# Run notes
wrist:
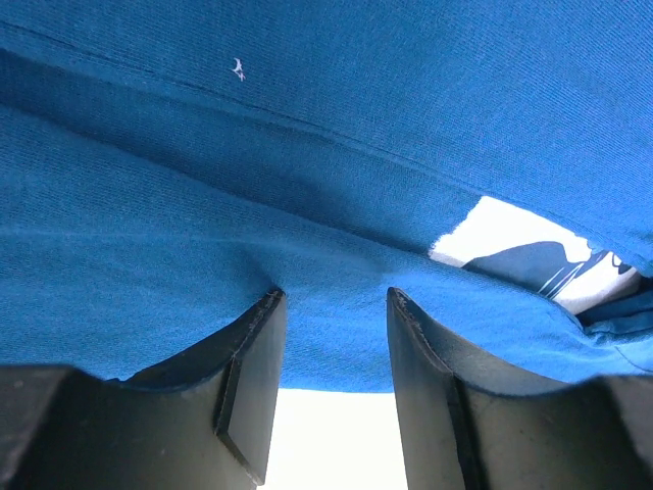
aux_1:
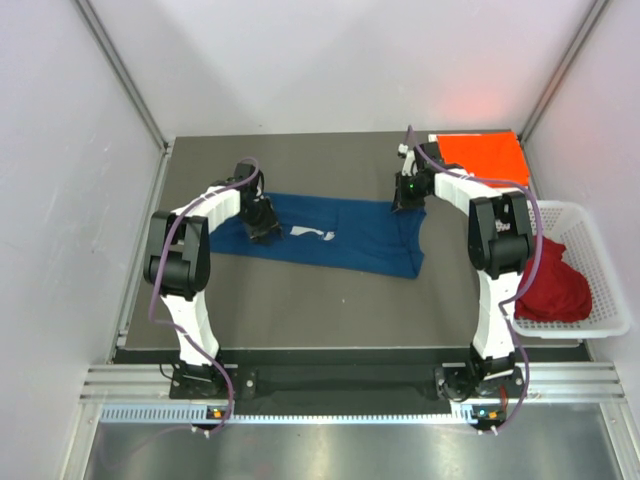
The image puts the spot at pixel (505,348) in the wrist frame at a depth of 22 cm.
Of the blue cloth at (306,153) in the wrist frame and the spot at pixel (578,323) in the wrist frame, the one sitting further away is the spot at pixel (578,323) in the wrist frame.
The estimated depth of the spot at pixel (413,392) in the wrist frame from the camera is 10 cm.
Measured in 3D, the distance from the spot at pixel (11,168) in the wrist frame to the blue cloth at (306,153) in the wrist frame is 7 cm.
